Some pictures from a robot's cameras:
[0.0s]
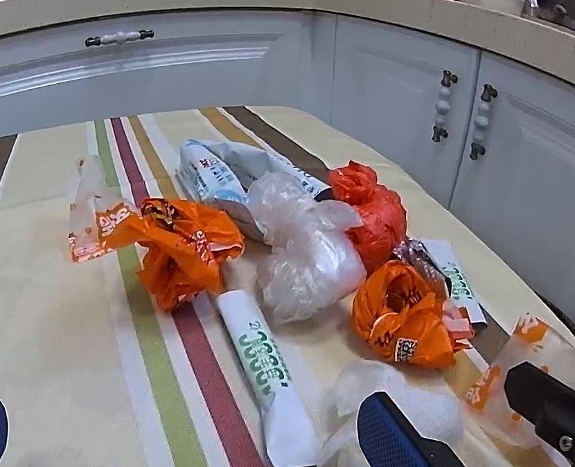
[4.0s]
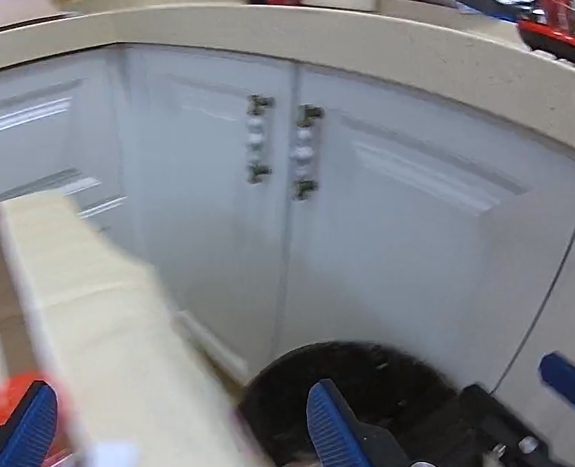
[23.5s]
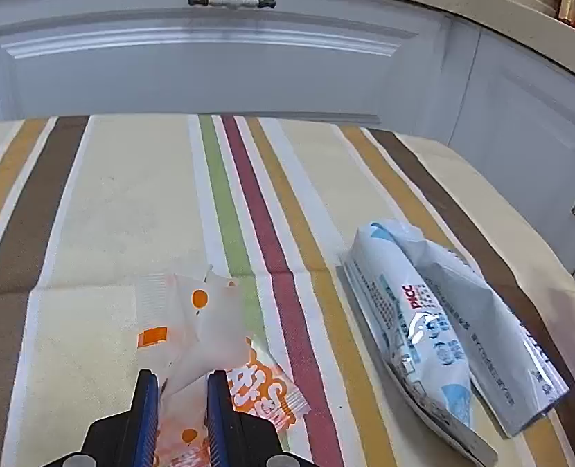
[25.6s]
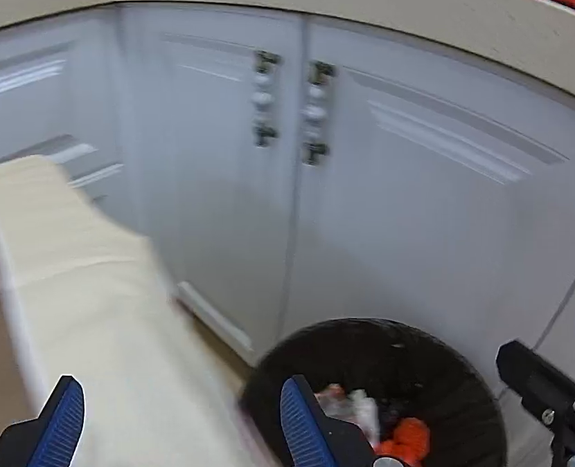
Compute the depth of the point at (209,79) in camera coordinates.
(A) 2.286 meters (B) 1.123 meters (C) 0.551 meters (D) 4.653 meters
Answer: C
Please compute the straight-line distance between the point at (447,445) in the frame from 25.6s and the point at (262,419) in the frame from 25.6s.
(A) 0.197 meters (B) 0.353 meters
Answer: A
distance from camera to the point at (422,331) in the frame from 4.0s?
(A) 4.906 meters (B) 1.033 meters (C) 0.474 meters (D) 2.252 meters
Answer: C
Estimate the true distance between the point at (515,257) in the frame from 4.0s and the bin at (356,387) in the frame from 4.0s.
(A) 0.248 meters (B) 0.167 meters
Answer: A
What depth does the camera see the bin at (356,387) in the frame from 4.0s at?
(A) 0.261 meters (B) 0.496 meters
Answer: B
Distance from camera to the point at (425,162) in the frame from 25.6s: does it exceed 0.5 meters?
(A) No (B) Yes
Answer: A
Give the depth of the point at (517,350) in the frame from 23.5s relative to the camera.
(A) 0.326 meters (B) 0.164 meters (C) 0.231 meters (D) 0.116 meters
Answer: B
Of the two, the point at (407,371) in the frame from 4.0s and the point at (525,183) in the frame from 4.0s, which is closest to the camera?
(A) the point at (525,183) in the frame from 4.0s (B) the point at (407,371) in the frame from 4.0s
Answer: A
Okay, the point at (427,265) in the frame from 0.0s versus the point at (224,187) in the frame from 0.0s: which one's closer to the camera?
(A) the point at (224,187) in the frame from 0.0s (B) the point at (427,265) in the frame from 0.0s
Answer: B
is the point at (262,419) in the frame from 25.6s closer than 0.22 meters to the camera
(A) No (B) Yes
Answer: A
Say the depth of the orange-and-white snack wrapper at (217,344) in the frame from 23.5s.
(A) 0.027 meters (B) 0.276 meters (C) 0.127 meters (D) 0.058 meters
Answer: C
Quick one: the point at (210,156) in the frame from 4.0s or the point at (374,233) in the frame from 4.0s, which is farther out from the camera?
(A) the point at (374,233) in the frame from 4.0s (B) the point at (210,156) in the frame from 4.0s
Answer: B
